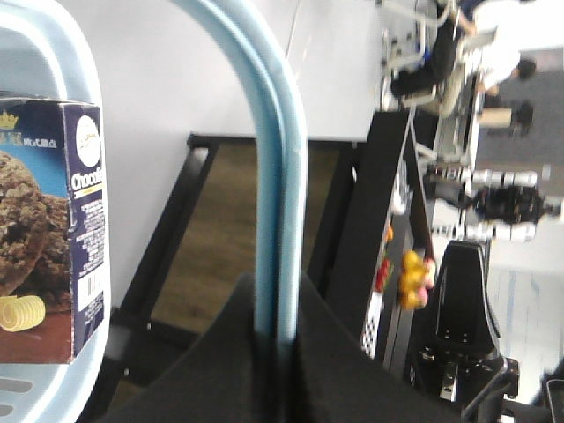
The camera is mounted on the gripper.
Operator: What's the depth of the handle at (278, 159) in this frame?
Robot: about 3.3 in
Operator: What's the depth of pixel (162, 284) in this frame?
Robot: about 54.6 in
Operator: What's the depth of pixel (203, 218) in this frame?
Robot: about 56.0 in
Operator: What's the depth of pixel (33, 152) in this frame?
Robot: about 7.2 in
